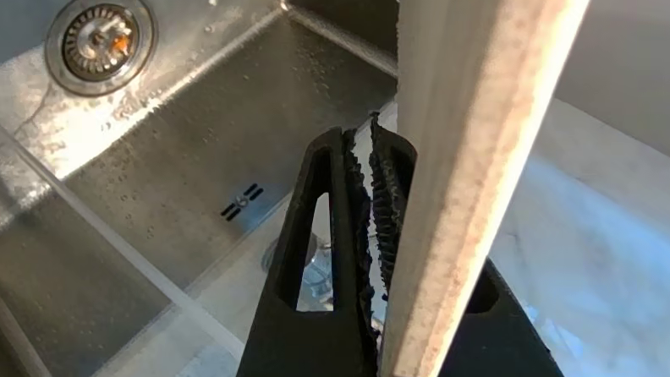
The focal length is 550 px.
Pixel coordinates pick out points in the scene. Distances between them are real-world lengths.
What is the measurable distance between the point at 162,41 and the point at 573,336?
1.764 ft

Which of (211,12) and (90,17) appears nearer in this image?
(90,17)

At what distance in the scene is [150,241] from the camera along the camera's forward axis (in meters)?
0.542

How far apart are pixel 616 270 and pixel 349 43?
400mm

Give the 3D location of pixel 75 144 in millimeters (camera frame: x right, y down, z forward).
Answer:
(-275, -46, 562)

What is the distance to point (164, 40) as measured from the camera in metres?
0.583

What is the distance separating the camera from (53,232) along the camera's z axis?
0.545 meters

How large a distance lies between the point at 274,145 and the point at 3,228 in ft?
0.954

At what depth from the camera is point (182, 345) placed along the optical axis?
0.525m

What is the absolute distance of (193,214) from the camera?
0.557 metres

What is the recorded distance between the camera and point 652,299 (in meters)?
0.592

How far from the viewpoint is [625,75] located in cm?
65.2

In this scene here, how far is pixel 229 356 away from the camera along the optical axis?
1.790ft

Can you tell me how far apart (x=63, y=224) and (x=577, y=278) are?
1.807 feet

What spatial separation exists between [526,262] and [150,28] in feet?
1.591

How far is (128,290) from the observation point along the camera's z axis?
51.7 cm

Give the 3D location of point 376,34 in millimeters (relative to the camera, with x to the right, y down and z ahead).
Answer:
(48, -181, 632)

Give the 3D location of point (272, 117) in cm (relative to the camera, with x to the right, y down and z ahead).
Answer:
(-7.2, -8.2, 61.8)

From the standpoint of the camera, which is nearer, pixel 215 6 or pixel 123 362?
pixel 123 362

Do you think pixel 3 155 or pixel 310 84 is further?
pixel 310 84

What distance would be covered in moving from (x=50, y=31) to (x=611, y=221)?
24.81 inches
